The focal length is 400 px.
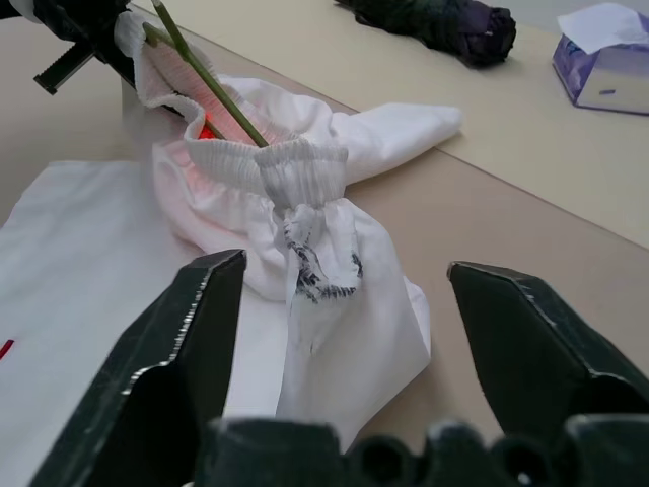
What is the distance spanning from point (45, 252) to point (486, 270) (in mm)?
263

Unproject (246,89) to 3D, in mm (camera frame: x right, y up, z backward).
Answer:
(-58, 117, -311)

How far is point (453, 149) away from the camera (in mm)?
350

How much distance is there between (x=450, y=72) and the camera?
483 millimetres

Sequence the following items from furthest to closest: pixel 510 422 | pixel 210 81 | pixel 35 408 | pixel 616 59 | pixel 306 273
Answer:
pixel 616 59 → pixel 210 81 → pixel 35 408 → pixel 306 273 → pixel 510 422

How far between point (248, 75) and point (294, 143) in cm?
35.5

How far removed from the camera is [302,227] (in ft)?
0.398

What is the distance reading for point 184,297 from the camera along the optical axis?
69mm

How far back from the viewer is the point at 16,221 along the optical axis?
26.5cm

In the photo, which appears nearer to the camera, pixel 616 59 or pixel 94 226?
pixel 94 226

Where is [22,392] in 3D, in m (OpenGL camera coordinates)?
(-0.138, -0.070, -0.183)

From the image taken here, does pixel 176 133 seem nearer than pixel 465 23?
Yes

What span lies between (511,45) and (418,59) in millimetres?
110

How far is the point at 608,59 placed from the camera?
39.3 cm

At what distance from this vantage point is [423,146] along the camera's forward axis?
32.5 cm

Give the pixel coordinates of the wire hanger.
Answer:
(208, 76)

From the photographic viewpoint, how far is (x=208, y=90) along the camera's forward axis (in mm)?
251

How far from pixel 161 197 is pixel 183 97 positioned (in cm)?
6.3
